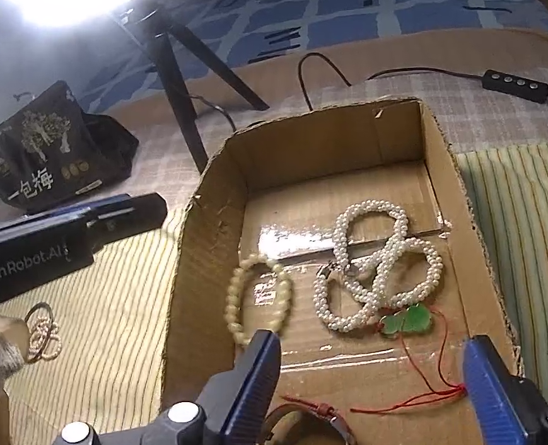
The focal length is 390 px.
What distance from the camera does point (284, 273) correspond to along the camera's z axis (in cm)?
27.6

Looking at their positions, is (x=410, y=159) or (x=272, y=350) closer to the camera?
(x=272, y=350)

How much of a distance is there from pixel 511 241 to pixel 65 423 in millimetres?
396

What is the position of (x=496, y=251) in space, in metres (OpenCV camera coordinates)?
(0.148, 0.019, 0.229)

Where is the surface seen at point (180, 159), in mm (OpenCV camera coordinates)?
(-110, -72, 440)

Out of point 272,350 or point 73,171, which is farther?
point 73,171

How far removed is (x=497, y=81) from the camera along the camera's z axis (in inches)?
12.84

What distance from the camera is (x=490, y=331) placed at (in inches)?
6.41

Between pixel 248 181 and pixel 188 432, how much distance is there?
0.901 ft

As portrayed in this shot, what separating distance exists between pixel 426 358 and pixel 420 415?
1.37 inches

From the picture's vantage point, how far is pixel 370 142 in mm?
299

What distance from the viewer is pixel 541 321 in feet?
0.622

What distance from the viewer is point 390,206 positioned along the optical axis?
269mm

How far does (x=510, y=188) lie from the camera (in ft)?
0.827

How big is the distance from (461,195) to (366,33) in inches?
16.31

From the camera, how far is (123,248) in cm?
37.6

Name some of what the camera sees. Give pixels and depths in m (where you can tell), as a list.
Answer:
- shallow cardboard box [188, 303]: 0.241 m
- white pearl necklace [384, 271]
- cream bead bracelet [234, 303]
- green pendant [409, 322]: 0.221 m

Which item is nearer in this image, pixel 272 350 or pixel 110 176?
pixel 272 350
